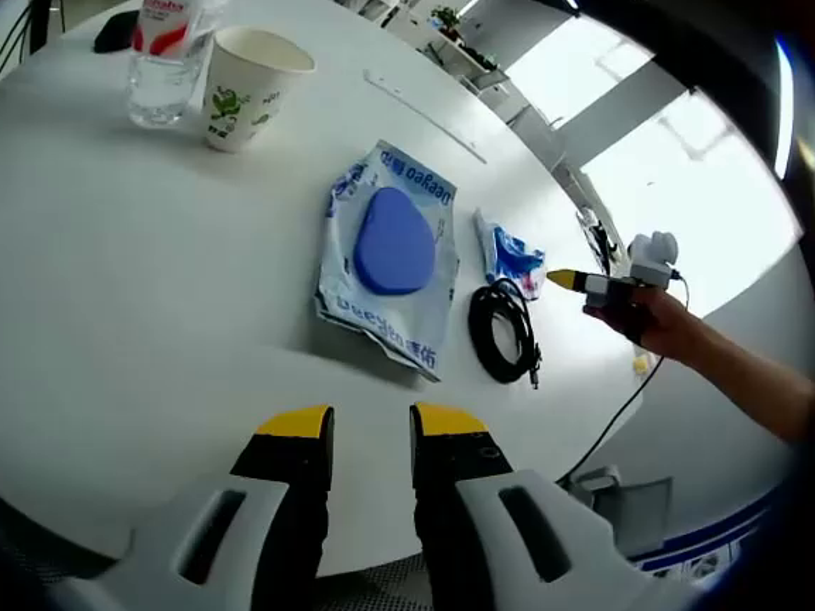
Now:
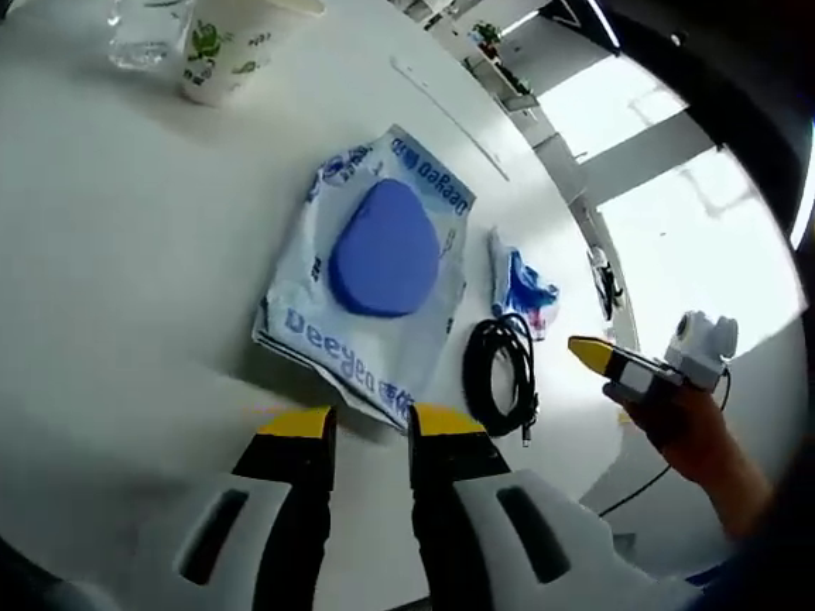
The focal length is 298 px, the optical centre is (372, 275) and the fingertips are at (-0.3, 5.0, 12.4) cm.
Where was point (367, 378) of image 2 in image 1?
[397, 338]
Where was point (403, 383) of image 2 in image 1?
[423, 340]
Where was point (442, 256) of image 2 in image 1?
[437, 241]
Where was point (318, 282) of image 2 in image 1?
[350, 275]
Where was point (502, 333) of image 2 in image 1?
[497, 296]
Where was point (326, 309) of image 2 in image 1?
[359, 294]
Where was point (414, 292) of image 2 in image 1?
[420, 273]
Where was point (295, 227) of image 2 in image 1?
[325, 238]
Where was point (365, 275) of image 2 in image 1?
[381, 265]
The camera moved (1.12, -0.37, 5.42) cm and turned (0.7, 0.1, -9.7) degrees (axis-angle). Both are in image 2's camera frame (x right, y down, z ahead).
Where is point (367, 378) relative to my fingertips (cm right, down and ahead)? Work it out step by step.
In image 1: (397, 338)
Lens distortion: too large to triangulate
Depth ≈ 13.5 cm
Right of the camera ≈ -0.2 cm
Down from the camera ≈ 4.9 cm
From the fingertips = (right, down, depth) - fingertips = (-0.2, 4.9, 13.5) - (-0.3, 5.0, 12.4) = (0.1, -0.1, 1.1) cm
Is that point where the fingertips would close? maybe
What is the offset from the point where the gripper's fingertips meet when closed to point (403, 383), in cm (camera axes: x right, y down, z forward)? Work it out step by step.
In image 1: (423, 340)
Lens distortion: small
Without the rotation = (423, 340) rotated by (-0.7, -0.1, 9.7) degrees = (411, 351)
Shift in y = 351 - 383 = -32 px
Pixels from centre = 351 - 275 = 76 px
Depth = (focal length * move down - pixels from centre * move ahead) / shift = (298 * (-0.37) - 76 * 5.42) / (-32) = (-110.26 - 411.92) / (-32) = -522.18 / (-32) = 16.3 cm
Right of the camera ≈ 1.8 cm
Down from the camera ≈ 6.2 cm
From the fingertips = (right, down, depth) - fingertips = (1.8, 6.2, 16.3) - (-0.3, 5.0, 12.4) = (2.1, 1.2, 3.9) cm
Is that point where the fingertips would close? no
